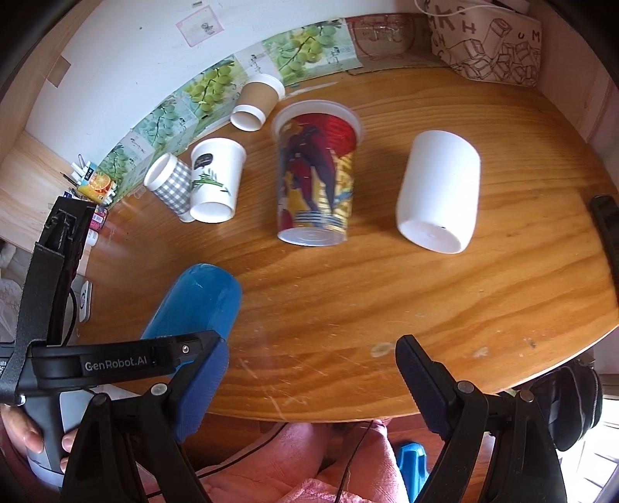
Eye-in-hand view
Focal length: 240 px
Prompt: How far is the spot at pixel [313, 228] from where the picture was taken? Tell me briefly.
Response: Seen from the camera, the spot at pixel [313, 228] lies at a depth of 0.167 metres.

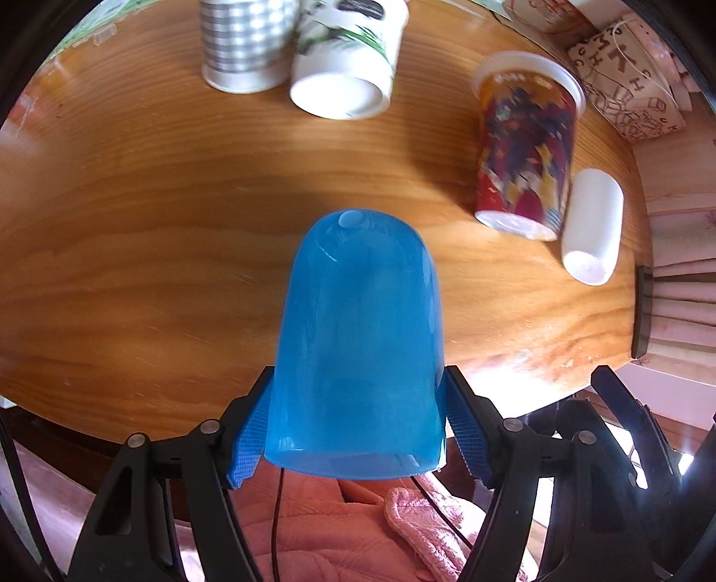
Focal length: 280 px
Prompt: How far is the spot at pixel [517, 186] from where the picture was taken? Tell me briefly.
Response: Seen from the camera, the spot at pixel [517, 186] lies at a depth of 0.122 metres.

